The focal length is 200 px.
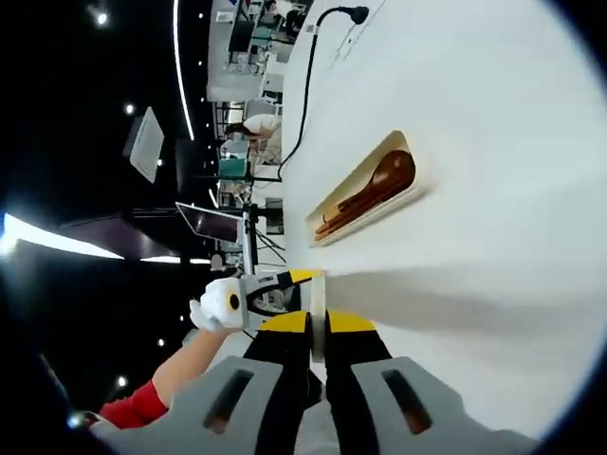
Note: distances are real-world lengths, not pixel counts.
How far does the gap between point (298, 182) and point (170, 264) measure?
13.632 ft

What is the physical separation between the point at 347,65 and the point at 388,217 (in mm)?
247

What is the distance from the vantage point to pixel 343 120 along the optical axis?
0.864ft

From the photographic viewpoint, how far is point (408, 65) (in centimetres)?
13.4

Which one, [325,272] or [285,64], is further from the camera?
[285,64]

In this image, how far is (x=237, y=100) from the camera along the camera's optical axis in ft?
16.62

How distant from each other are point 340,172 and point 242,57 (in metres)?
6.25

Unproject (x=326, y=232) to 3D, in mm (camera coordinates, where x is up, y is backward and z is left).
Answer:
(-16, -301, -20)

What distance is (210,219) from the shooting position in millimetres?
656

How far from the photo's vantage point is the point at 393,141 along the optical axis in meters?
0.14

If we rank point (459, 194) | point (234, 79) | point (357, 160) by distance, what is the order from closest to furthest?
point (459, 194) < point (357, 160) < point (234, 79)

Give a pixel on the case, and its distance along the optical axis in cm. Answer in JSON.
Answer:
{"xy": [365, 189], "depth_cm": 19.9}

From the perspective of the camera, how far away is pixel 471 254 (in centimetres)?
10.1

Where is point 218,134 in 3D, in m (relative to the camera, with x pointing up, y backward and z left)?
(2.746, -5.361, 2.969)

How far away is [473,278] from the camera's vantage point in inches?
3.83

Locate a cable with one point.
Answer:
(306, 86)

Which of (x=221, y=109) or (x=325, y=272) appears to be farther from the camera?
(x=221, y=109)

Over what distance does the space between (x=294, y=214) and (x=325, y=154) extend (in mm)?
225

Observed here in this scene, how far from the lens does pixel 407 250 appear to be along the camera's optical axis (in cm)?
15.9
